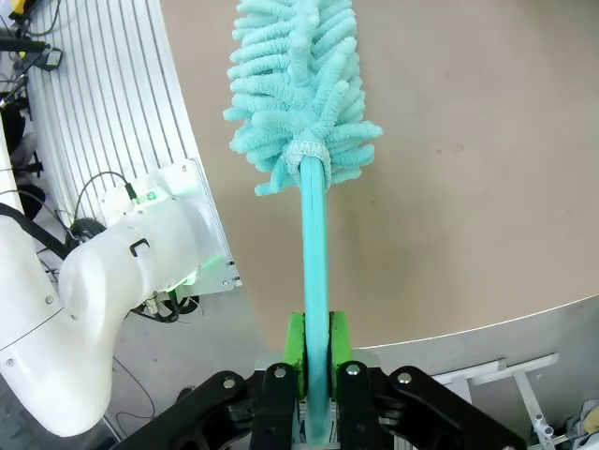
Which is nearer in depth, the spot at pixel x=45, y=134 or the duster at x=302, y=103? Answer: The duster at x=302, y=103 is closer to the camera.
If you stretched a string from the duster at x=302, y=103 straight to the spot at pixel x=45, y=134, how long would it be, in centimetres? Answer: Close to 77 centimetres.
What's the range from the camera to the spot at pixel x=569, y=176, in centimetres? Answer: Depth: 27 centimetres.
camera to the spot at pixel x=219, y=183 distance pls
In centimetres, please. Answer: Looks like 40 centimetres.
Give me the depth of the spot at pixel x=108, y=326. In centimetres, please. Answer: Roughly 32 centimetres.
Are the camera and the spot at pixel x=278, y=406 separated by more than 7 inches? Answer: no
